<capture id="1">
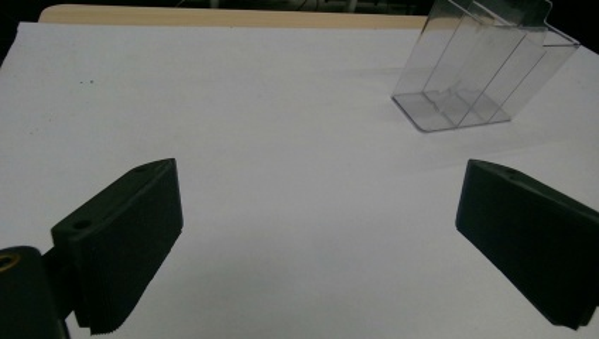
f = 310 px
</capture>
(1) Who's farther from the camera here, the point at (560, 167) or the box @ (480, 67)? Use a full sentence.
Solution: Given the point at (560, 167) and the box @ (480, 67), the farther one from the lens is the point at (560, 167).
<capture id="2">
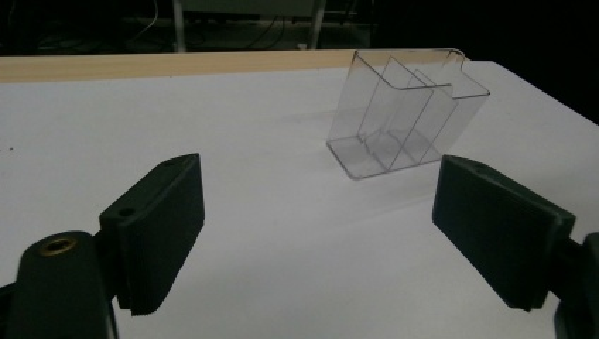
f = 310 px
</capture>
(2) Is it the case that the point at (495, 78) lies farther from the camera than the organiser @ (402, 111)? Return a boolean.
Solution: true
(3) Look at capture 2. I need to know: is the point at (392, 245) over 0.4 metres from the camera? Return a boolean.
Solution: false
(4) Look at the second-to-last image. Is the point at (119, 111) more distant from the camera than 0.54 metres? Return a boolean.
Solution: false
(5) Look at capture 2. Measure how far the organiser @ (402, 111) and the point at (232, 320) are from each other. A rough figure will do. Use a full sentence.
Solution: Measured point to point, the organiser @ (402, 111) and the point at (232, 320) are 0.20 metres apart.
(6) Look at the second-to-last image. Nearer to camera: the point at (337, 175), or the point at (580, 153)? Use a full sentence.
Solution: The point at (337, 175) and the point at (580, 153) differ in depth, and the closer of them is the point at (337, 175).
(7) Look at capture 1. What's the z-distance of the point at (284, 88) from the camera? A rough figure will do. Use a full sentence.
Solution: The distance from the camera to the point at (284, 88) is 0.30 metres.
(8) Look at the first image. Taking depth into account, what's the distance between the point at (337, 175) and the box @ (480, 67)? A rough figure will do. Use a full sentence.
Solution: The straight-line distance between the point at (337, 175) and the box @ (480, 67) is 0.14 metres.
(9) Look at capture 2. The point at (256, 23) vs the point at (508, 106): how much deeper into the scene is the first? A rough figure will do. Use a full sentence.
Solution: Behind the point at (508, 106), at a greater camera distance, sits the point at (256, 23), by 1.62 metres.
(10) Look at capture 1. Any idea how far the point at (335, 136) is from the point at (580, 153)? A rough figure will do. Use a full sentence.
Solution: Taking depth into account, the point at (335, 136) and the point at (580, 153) are 0.26 metres apart.
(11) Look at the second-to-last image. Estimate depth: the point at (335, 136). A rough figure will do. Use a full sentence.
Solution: The point at (335, 136) has a depth from the camera of 0.27 metres.
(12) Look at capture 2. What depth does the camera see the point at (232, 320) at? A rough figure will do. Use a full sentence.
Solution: The point at (232, 320) lies at roughly 0.19 metres from the camera.
